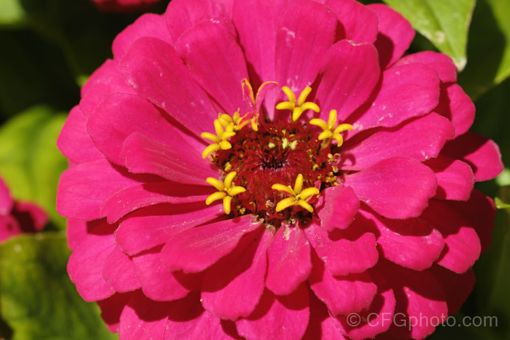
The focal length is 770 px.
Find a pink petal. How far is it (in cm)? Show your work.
Pixel: (132, 122)
Edges: (90, 116), (197, 151)
Size in the image = √((197 - 90)² + (151 - 116)²) = 113 px
Physical size ≈ 1.8 cm
Distance from the camera = focal length × physical size / size in the image = 770 × 1.8 / 113 = 12.3 cm
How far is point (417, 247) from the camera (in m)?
0.11
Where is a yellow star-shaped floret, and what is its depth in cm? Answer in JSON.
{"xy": [296, 195], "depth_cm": 12.8}
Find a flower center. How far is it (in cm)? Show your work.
Pixel: (274, 162)
Edges: (209, 182), (351, 128)
Size in the image = √((351 - 209)² + (182 - 128)²) = 152 px
Physical size ≈ 2.7 cm
Distance from the camera = focal length × physical size / size in the image = 770 × 2.7 / 152 = 13.7 cm
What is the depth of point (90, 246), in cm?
12.6
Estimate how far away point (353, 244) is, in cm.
11.5
